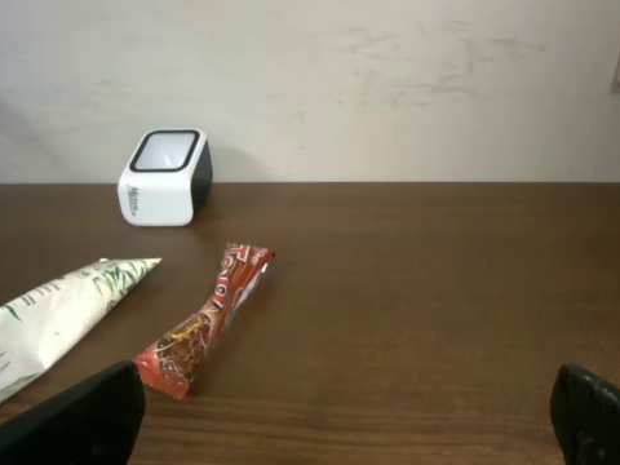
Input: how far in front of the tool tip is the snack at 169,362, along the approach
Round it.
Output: 16 centimeters
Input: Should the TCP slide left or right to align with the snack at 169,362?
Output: left
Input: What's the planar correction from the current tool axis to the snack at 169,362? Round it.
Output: left: 13 centimeters and down: 14 centimeters
